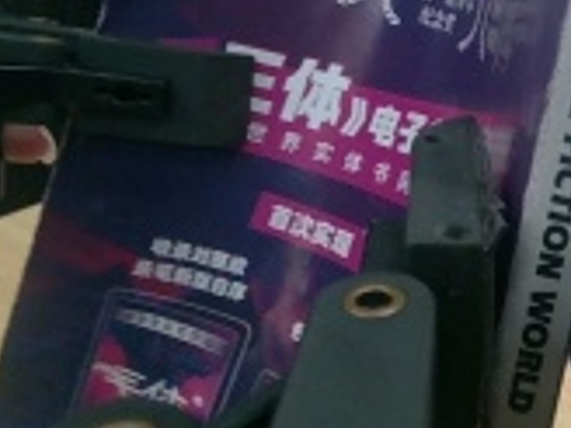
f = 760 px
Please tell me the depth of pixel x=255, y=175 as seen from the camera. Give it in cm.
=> Close to 18.9 cm.
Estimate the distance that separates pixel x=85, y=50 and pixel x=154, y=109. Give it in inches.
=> It's about 0.8 in.
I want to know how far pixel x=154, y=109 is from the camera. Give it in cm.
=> About 18.1 cm.
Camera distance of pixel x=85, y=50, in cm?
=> That's 18.3 cm.
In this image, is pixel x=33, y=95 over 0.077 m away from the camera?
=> Yes
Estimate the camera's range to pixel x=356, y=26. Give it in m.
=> About 0.180 m.
